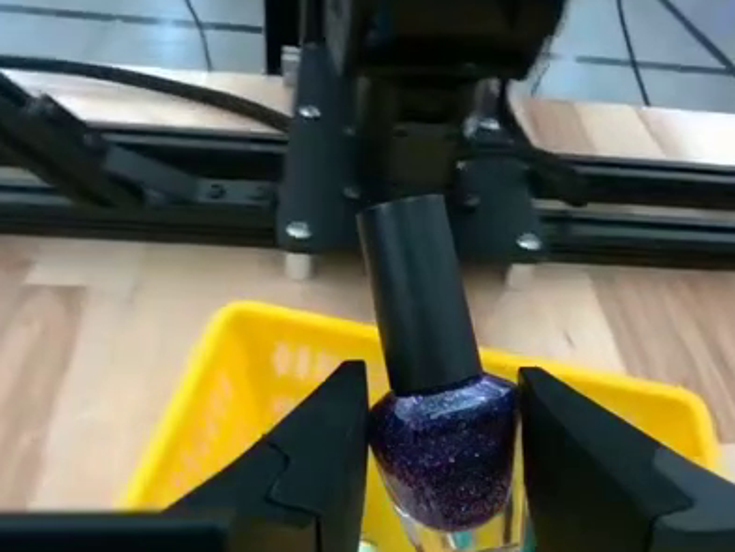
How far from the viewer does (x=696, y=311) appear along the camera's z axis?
0.957 ft

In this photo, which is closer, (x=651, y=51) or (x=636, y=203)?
(x=636, y=203)

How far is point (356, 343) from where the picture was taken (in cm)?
19.2

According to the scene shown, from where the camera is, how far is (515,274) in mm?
289

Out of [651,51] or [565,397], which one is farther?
[651,51]

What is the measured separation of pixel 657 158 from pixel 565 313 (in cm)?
17.4

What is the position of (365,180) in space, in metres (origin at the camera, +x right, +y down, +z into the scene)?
(-0.001, -0.046, 0.294)

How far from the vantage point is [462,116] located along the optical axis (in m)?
0.258

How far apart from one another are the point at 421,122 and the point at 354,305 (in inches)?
3.39

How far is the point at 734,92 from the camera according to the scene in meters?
2.478

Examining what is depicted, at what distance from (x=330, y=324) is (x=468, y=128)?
123mm

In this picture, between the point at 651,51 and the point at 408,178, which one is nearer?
the point at 408,178

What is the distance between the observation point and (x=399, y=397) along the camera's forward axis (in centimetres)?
9.6

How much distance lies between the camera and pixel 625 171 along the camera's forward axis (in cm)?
34.3

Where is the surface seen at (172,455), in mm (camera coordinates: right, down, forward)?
(-52, 48, 161)

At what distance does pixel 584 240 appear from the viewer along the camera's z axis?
303 mm

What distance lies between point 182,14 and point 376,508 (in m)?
2.699
